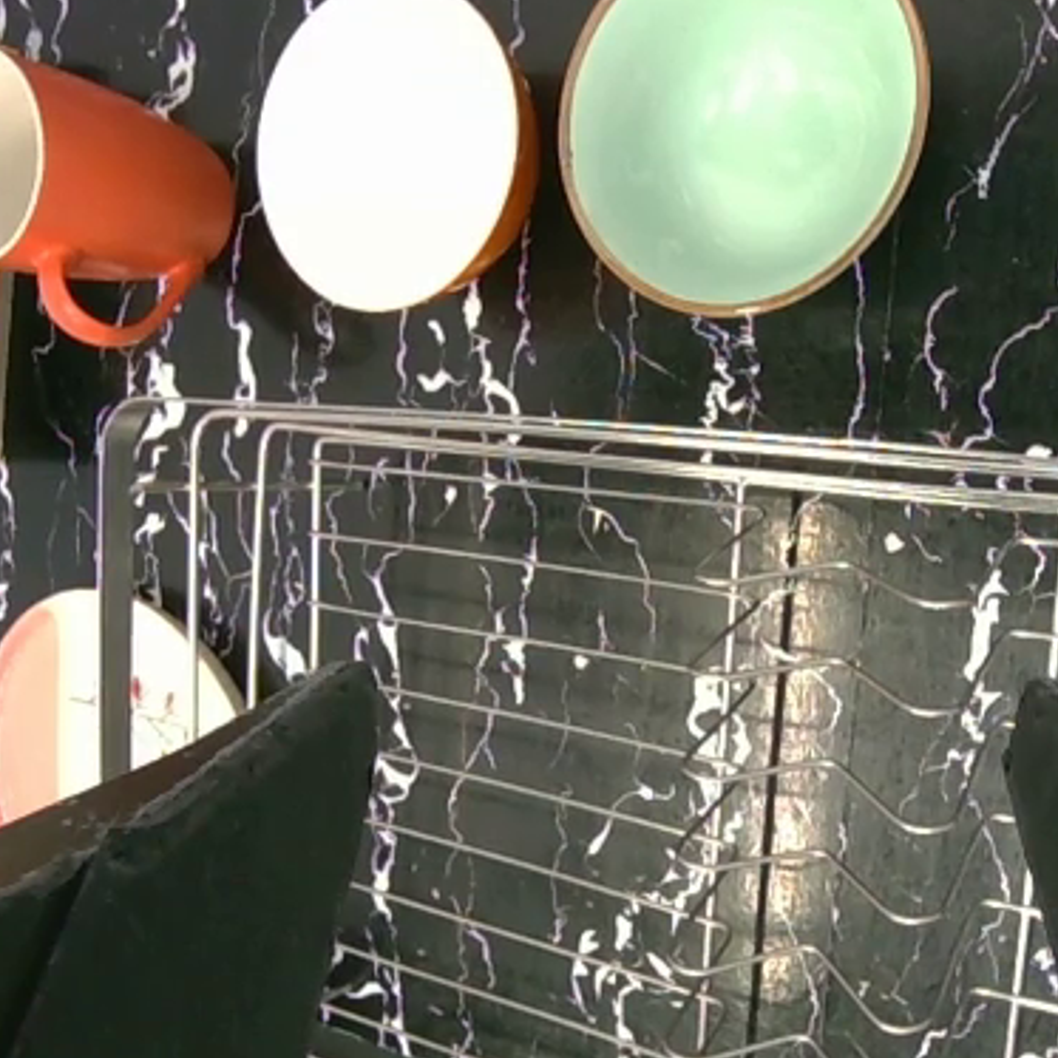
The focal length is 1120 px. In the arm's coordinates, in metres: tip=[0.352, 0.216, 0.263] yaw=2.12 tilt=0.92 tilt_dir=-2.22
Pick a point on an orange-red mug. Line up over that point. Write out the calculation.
Orange-red mug: pixel (43, 174)
Going straight down, the gripper lands at: (1012, 587)
Error right in the image ≈ -0.328 m
Error up in the image ≈ 0.152 m
Image right, in the arm's axes = (cos(yaw), sin(yaw)) = (cos(2.12), sin(2.12)) = (-0.522, 0.853)
Image up, in the arm's axes = (-sin(yaw), cos(yaw)) = (-0.853, -0.522)
Move = error right · image right + error up · image up = -0.328 · (-0.522, 0.853) + 0.152 · (-0.853, -0.522) = (0.042, -0.359) m
New position = tip + move = (0.352, 0.216) + (0.042, -0.359) = (0.394, -0.143) m
Distance to move = √(0.042² + (-0.359)²) = 0.361 m
Lined up to begin with (within 0.02 m)? 0.361 ≥ 0.02, so no
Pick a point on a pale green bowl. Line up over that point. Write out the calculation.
Pale green bowl: pixel (744, 117)
Going straight down, the gripper lands at: (1012, 587)
Error right in the image ≈ -0.082 m
Error up in the image ≈ 0.158 m
Image right, in the arm's axes = (cos(yaw), sin(yaw)) = (cos(2.12), sin(2.12)) = (-0.522, 0.853)
Image up, in the arm's axes = (-sin(yaw), cos(yaw)) = (-0.853, -0.522)
Move = error right · image right + error up · image up = -0.082 · (-0.522, 0.853) + 0.158 · (-0.853, -0.522) = (-0.092, -0.152) m
New position = tip + move = (0.352, 0.216) + (-0.092, -0.152) = (0.260, 0.064) m
Distance to move = √((-0.092)² + (-0.152)²) = 0.178 m
Lined up to begin with (within 0.02 m)? 0.178 ≥ 0.02, so no
